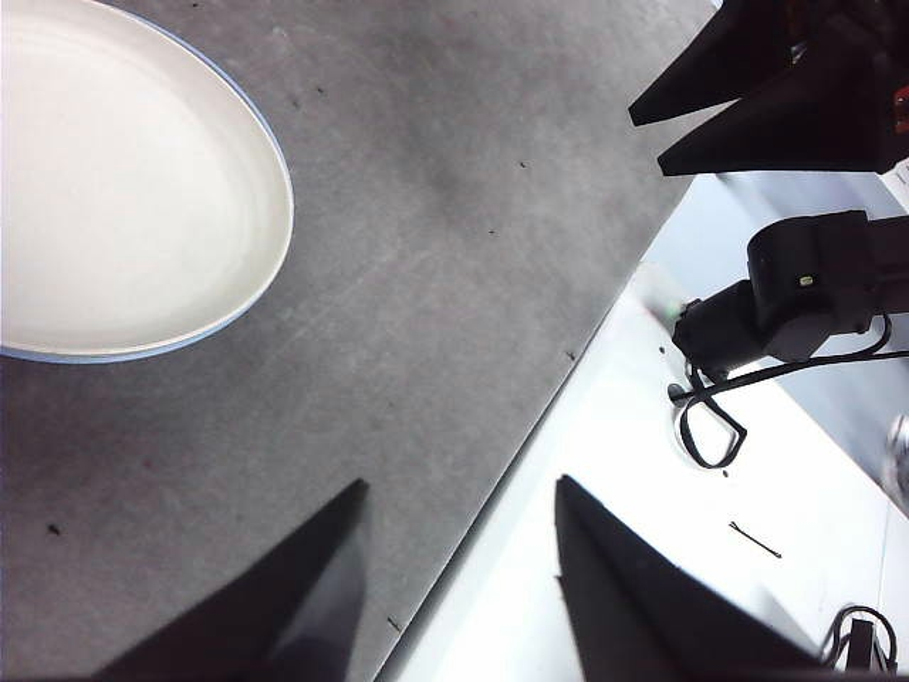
range to the white plate located at (120, 186) from gripper tips ... 28 cm
